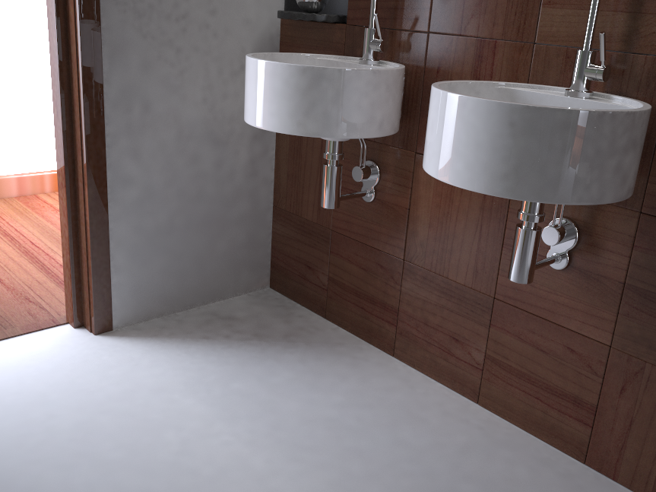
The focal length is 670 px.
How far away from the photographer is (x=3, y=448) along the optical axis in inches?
61.0

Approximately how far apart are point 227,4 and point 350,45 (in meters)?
0.40

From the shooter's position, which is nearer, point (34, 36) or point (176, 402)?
point (176, 402)

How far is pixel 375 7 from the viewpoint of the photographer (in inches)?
70.7

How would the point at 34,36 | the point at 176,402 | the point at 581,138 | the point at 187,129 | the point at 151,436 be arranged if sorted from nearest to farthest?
the point at 581,138 < the point at 151,436 < the point at 176,402 < the point at 187,129 < the point at 34,36

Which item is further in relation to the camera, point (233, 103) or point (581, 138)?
point (233, 103)

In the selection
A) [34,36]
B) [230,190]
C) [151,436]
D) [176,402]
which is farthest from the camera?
[34,36]

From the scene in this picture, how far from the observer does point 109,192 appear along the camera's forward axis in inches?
77.3

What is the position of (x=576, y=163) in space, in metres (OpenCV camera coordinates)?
(0.43, -0.14, 1.15)

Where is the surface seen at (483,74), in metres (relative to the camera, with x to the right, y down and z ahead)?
(0.38, -0.42, 1.64)

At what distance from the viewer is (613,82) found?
140 cm

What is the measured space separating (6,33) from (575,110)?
2843 mm

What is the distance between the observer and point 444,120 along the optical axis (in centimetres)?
125

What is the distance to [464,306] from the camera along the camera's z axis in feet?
5.95

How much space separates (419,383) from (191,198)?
913mm

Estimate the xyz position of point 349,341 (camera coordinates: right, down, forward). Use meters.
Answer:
(0.07, 0.30, 2.14)

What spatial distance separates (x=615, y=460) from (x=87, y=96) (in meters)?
1.62

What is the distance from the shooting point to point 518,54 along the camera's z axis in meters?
1.56

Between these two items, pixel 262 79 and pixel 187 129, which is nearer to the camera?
pixel 262 79

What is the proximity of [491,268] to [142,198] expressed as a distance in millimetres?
1049

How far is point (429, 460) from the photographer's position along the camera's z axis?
1605mm

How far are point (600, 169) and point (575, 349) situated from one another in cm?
58

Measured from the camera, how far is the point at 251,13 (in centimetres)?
210
